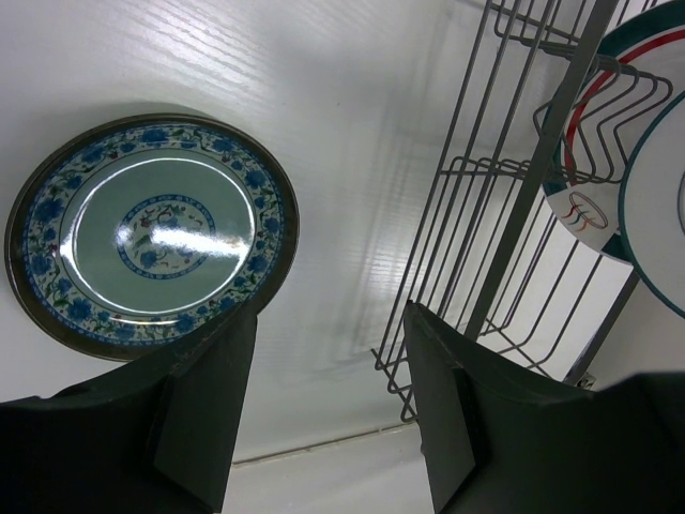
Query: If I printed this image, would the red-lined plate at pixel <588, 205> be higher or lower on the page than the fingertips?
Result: higher
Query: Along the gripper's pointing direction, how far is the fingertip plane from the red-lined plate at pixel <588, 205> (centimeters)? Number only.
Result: 18.4
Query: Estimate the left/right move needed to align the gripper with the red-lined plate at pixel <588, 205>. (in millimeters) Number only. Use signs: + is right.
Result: +218
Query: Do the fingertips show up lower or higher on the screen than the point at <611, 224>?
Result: lower
